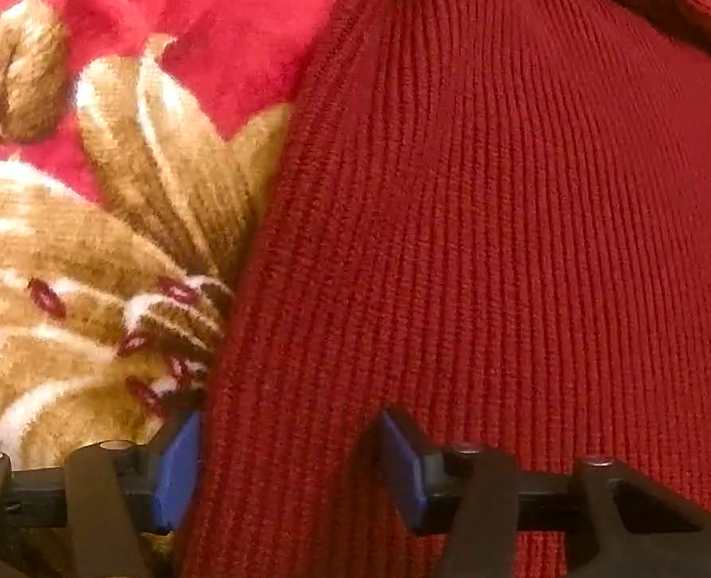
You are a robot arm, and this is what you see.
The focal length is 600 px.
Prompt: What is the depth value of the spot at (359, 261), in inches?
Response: 6.8 inches

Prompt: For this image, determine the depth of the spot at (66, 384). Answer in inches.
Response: 5.8 inches

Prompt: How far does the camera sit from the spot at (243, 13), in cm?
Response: 22.2 centimeters

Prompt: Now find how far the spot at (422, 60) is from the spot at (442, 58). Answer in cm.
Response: 1.0 centimeters

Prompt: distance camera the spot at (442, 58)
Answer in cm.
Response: 21.9 centimeters

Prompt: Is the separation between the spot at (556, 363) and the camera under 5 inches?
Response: No

